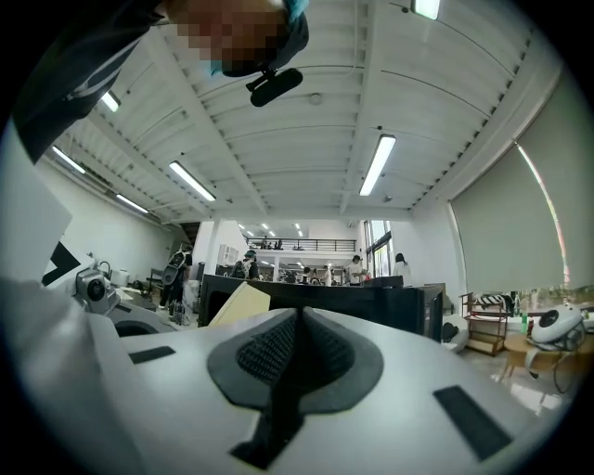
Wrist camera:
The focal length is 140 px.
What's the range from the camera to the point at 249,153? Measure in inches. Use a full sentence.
The camera is separated from the point at 249,153 by 97.9 in.
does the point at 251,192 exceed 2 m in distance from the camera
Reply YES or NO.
YES
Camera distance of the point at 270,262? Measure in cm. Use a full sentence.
The estimated depth of the point at 270,262 from the camera is 459.0 cm.
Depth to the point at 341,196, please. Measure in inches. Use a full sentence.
From the lens, the point at 341,196 is about 144.0 in away.
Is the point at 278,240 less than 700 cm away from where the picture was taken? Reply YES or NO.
YES
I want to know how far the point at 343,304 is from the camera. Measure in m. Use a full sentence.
The point at 343,304 lies at roughly 0.207 m from the camera.
